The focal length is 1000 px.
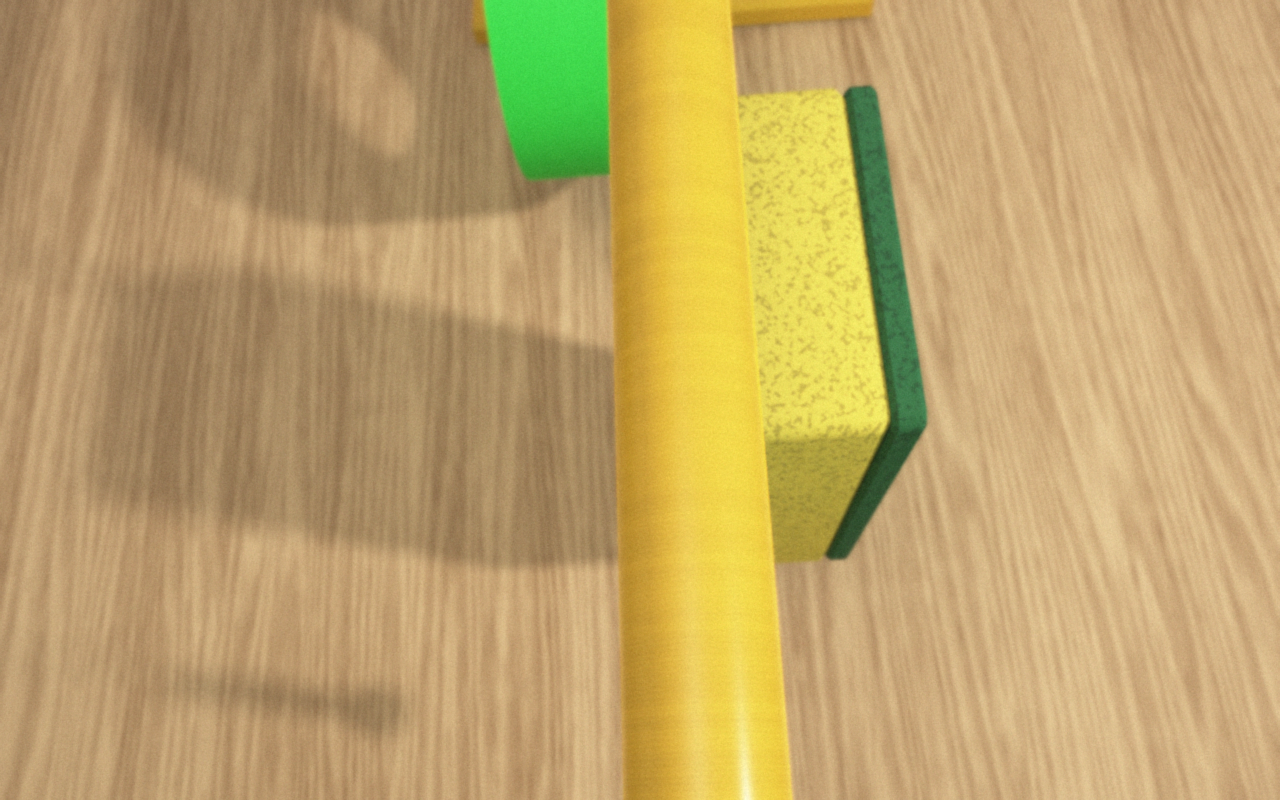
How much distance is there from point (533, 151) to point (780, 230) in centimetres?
13.0

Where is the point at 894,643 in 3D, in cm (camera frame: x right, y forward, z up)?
(8.0, 31.2, -7.6)

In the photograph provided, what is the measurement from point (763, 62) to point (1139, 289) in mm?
165

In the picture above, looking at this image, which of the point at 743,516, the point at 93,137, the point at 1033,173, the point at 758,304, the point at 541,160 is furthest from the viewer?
the point at 93,137

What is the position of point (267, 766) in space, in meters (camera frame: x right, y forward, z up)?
(-0.116, 0.311, -0.115)

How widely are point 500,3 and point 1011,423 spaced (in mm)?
210

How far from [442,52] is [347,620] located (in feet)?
0.758

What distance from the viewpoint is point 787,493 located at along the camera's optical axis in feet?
0.655

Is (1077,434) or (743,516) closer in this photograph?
(743,516)

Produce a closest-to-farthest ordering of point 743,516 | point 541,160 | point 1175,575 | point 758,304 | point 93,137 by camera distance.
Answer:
1. point 743,516
2. point 758,304
3. point 541,160
4. point 1175,575
5. point 93,137

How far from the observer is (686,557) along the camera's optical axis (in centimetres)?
10.8

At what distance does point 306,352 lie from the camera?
1.193ft

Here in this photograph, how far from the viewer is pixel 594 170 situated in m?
0.305

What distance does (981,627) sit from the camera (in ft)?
1.024

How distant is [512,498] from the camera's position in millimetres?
338

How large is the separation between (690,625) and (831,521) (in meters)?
0.124

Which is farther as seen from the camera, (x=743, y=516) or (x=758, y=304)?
(x=758, y=304)

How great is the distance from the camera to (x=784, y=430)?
16.7 cm

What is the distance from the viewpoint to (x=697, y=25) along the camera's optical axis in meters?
0.135

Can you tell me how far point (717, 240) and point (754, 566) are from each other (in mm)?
40

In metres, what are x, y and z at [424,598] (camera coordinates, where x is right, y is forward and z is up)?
(-0.071, 0.327, -0.065)

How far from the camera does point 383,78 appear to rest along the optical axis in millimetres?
407

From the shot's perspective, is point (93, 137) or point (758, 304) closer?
point (758, 304)
